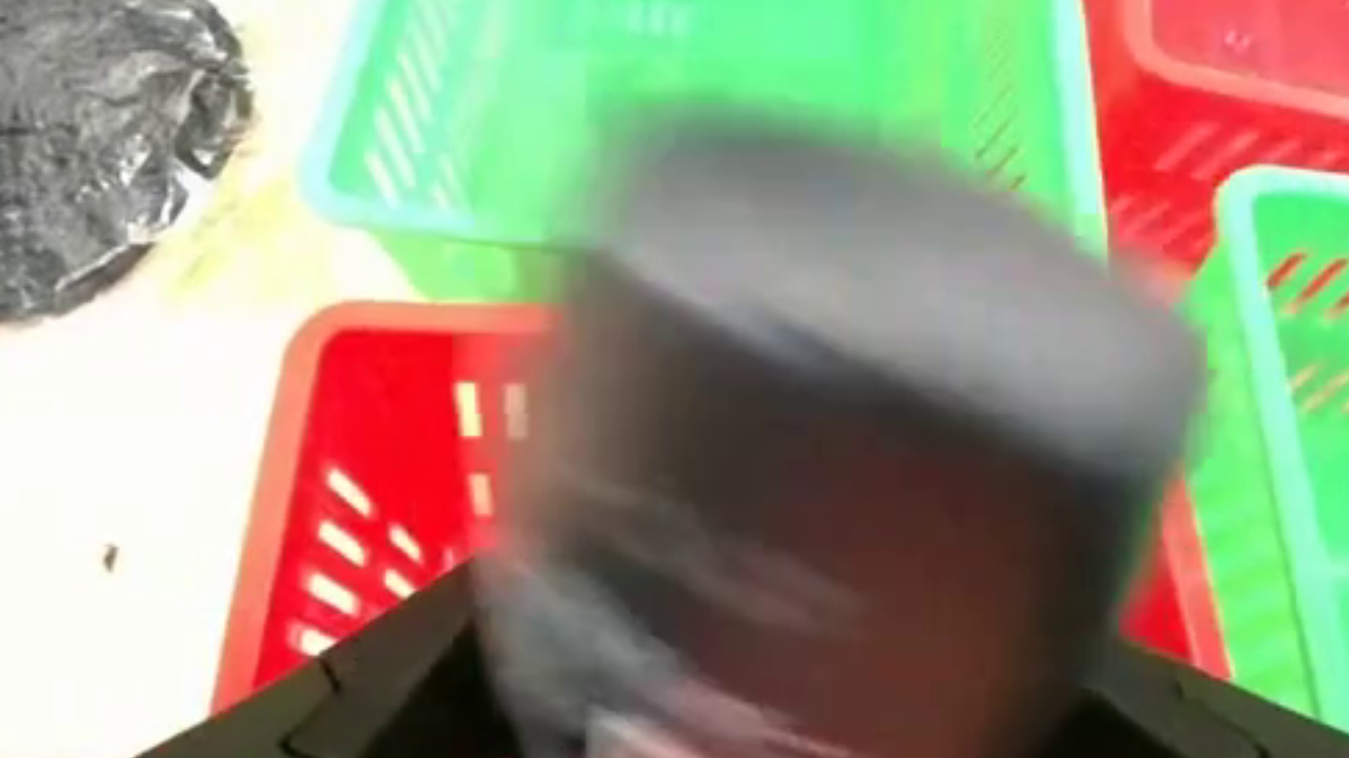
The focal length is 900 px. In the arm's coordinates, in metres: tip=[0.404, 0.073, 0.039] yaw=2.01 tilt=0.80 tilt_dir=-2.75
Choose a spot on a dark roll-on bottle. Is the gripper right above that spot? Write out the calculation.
Dark roll-on bottle: pixel (867, 395)
Going straight down, the gripper lands at: (717, 581)
Error right in the image ≈ -0.001 m
Error up in the image ≈ -0.006 m (measured in the arm's xy plane; from this camera angle, the point appears above the landing spot)
Image right, in the arm's axes = (cos(yaw), sin(yaw)) = (cos(2.01), sin(2.01)) = (-0.425, 0.905)
Image up, in the arm's axes = (-sin(yaw), cos(yaw)) = (-0.905, -0.425)
Move = error right × image right + error up × image up = -0.001 × (-0.425, 0.905) + (-0.006) × (-0.905, -0.425) = (0.006, 0.002) m
New position = tip + move = (0.404, 0.073) + (0.006, 0.002) = (0.410, 0.075) m
Length of the move = √(0.006² + 0.002²) = 0.006 m
Lined up (within 0.02 m)? 0.006 < 0.02, so yes
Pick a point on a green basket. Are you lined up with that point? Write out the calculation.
Green basket: pixel (886, 31)
Going straight down, the gripper lands at: (717, 581)
Error right in the image ≈ 0.052 m
Error up in the image ≈ 0.147 m
Image right, in the arm's axes = (cos(yaw), sin(yaw)) = (cos(2.01), sin(2.01)) = (-0.425, 0.905)
Image up, in the arm's axes = (-sin(yaw), cos(yaw)) = (-0.905, -0.425)
Move = error right × image right + error up × image up = 0.052 × (-0.425, 0.905) + 0.147 × (-0.905, -0.425) = (-0.155, -0.015) m
New position = tip + move = (0.404, 0.073) + (-0.155, -0.015) = (0.249, 0.058) m
Length of the move = √((-0.155)² + (-0.015)²) = 0.156 m
Lined up (within 0.02 m)? 0.156 ≥ 0.02, so no
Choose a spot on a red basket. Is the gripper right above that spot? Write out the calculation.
Red basket: pixel (398, 392)
Going straight down, the gripper lands at: (717, 581)
Error right in the image ≈ -0.043 m
Error up in the image ≈ 0.027 m
Image right, in the arm's axes = (cos(yaw), sin(yaw)) = (cos(2.01), sin(2.01)) = (-0.425, 0.905)
Image up, in the arm's axes = (-sin(yaw), cos(yaw)) = (-0.905, -0.425)
Move = error right × image right + error up × image up = -0.043 × (-0.425, 0.905) + 0.027 × (-0.905, -0.425) = (-0.006, -0.050) m
New position = tip + move = (0.404, 0.073) + (-0.006, -0.050) = (0.398, 0.023) m
Length of the move = √((-0.006)² + (-0.050)²) = 0.050 m
Lined up (within 0.02 m)? 0.050 ≥ 0.02, so no
